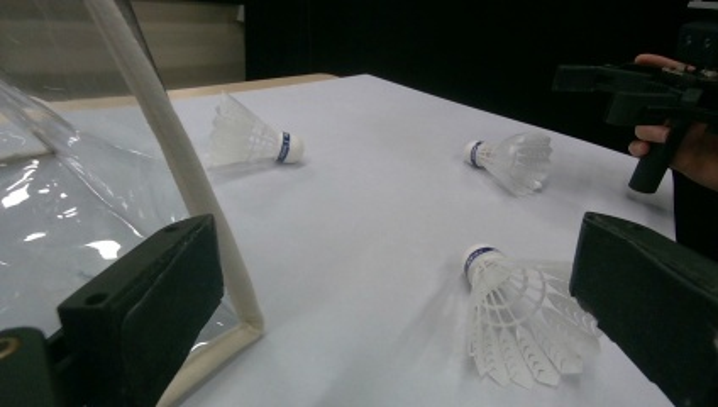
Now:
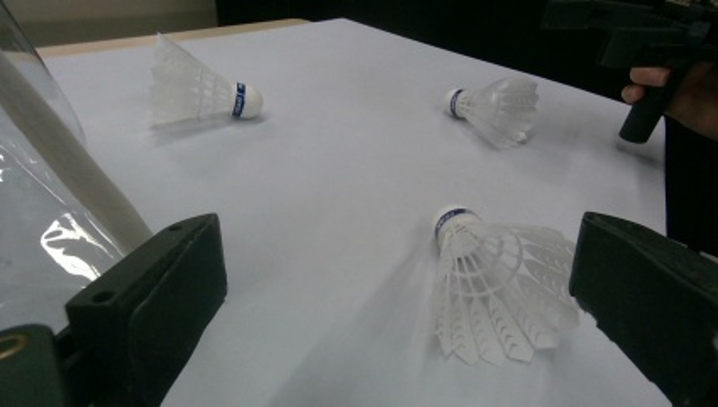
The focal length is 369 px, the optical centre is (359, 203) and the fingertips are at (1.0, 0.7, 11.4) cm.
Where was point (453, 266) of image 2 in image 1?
[482, 298]
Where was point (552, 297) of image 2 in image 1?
[574, 327]
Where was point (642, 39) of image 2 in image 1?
[641, 102]
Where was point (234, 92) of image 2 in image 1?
[280, 140]
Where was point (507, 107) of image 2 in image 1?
[523, 158]
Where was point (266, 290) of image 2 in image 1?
[316, 315]
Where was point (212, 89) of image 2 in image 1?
[260, 136]
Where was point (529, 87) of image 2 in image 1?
[543, 141]
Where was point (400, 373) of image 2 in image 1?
[440, 390]
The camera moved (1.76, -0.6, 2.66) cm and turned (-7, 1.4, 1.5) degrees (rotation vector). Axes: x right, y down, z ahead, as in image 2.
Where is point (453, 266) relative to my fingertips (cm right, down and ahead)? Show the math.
Same point in image 1: (482, 298)
Lens distortion: small
Without the rotation = (482, 298) rotated by (7, -1.4, -1.5) degrees = (471, 248)
Shift in x = 471 - 453 = 18 px
Pixels from centre = 471 - 359 = 112 px
Depth = (focal length * move right - pixels from centre * move ahead) / shift = (369 * 1.76 - 112 * 2.66) / 18 = (649.44 - 297.92) / 18 = 351.52 / 18 = 19.5 cm
Right of the camera = (x - centre x) * depth / focal length = (453 - 359) * 19.5 / 369 = 5.0 cm
Down from the camera = (y - centre y) * depth / focal length = (266 - 203) * 19.5 / 369 = 3.3 cm
Offset = (right, down, depth) - fingertips = (5.0, 3.3, 19.5) - (1.0, 0.7, 11.4) = (4.0, 2.6, 8.1) cm
Is that point where the fingertips would close? no
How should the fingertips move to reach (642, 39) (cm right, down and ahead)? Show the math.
Same point in image 1: (641, 102)
Lens distortion: small
Without the rotation = (641, 102) rotated by (7, -1.4, -1.5) degrees = (635, 46)
Shift in x = 635 - 642 = -7 px, too small to triangulate
Depth: about 23.4 cm
Right of the camera: about 18.2 cm
Down from the camera: about -10.5 cm
Offset = (right, down, depth) - fingertips = (18.2, -10.5, 23.4) - (1.0, 0.7, 11.4) = (17.2, -11.2, 12.0) cm
Is that point where the fingertips would close? no
